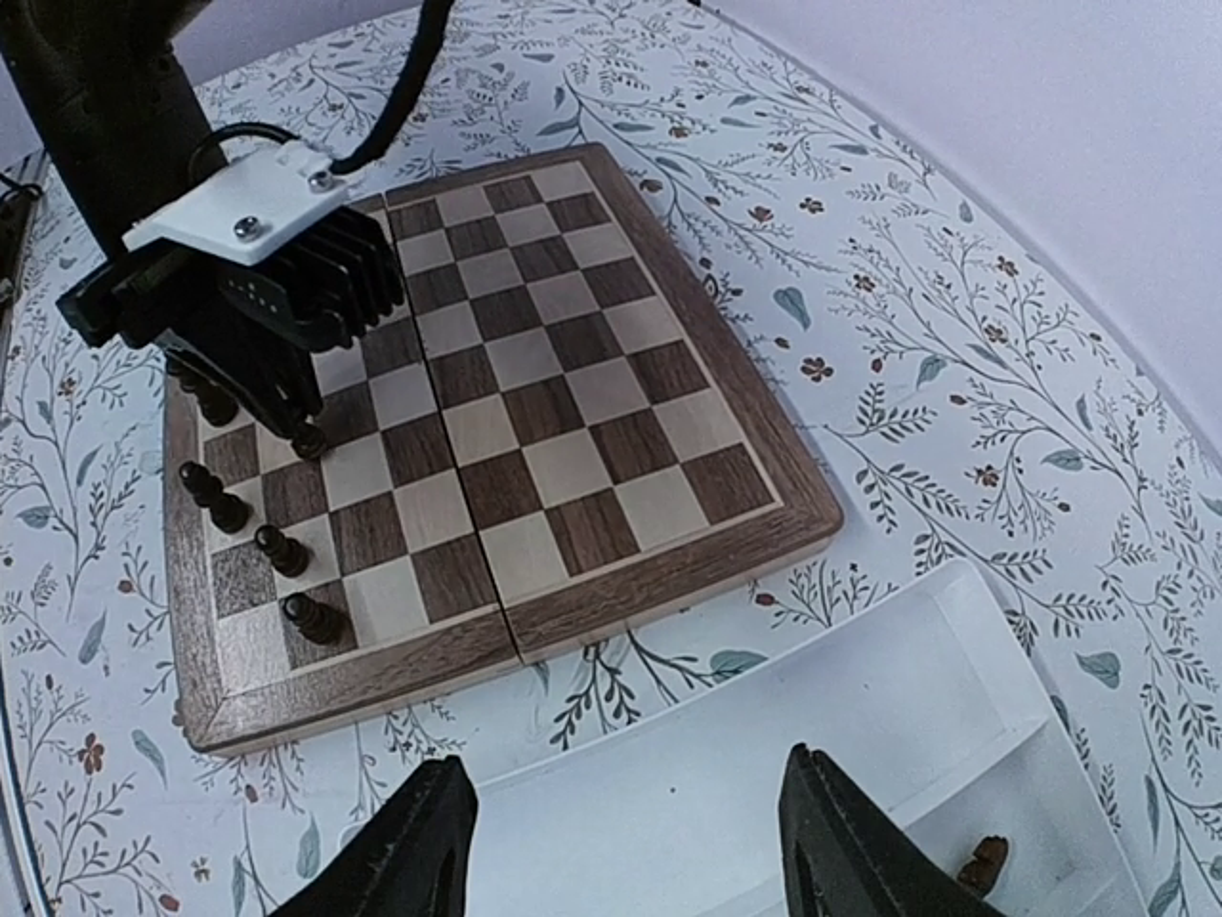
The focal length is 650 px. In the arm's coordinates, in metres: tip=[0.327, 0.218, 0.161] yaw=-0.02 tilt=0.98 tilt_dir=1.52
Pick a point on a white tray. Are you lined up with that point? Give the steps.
White tray: at (646, 822)
Spot straight below the gripper: (606, 797)
Offset right in the image ≈ 0.014 m
Offset up in the image ≈ -0.011 m
Image right, in the arm's axes = (cos(yaw), sin(yaw)) = (cos(-0.02), sin(-0.02)) = (1.000, -0.020)
Image up, in the arm's axes = (-sin(yaw), cos(yaw)) = (0.020, 1.000)
Move = offset right × image right + offset up × image up = 0.014 × (1.000, -0.020) + (-0.011) × (0.020, 1.000) = (0.014, -0.011) m
Target = tip + move = (0.327, 0.218) + (0.014, -0.011) = (0.341, 0.207) m
Length of the move = √(0.014² + (-0.011)²) = 0.018 m
Lined up (within 0.02 m)? 0.018 < 0.02, so yes
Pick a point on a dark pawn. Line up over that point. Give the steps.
Dark pawn: at (287, 553)
Spot straight below the gripper: (606, 797)
Offset right in the image ≈ -0.124 m
Offset up in the image ≈ 0.085 m
Image right, in the arm's axes = (cos(yaw), sin(yaw)) = (cos(-0.02), sin(-0.02)) = (1.000, -0.020)
Image up, in the arm's axes = (-sin(yaw), cos(yaw)) = (0.020, 1.000)
Move = offset right × image right + offset up × image up = -0.124 × (1.000, -0.020) + 0.085 × (0.020, 1.000) = (-0.122, 0.087) m
Target = tip + move = (0.327, 0.218) + (-0.122, 0.087) = (0.205, 0.305) m
Length of the move = √((-0.122)² + 0.087²) = 0.150 m
Already lined up (within 0.02 m)? 0.150 ≥ 0.02, so no
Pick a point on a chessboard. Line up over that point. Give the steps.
Chessboard: at (566, 459)
Spot straight below the gripper: (606, 797)
Offset right in the image ≈ -0.015 m
Offset up in the image ≈ 0.134 m
Image right, in the arm's axes = (cos(yaw), sin(yaw)) = (cos(-0.02), sin(-0.02)) = (1.000, -0.020)
Image up, in the arm's axes = (-sin(yaw), cos(yaw)) = (0.020, 1.000)
Move = offset right × image right + offset up × image up = -0.015 × (1.000, -0.020) + 0.134 × (0.020, 1.000) = (-0.012, 0.134) m
Target = tip + move = (0.327, 0.218) + (-0.012, 0.134) = (0.315, 0.352) m
Length of the move = √((-0.012)² + 0.134²) = 0.135 m
Already lined up (within 0.02 m)? 0.135 ≥ 0.02, so no
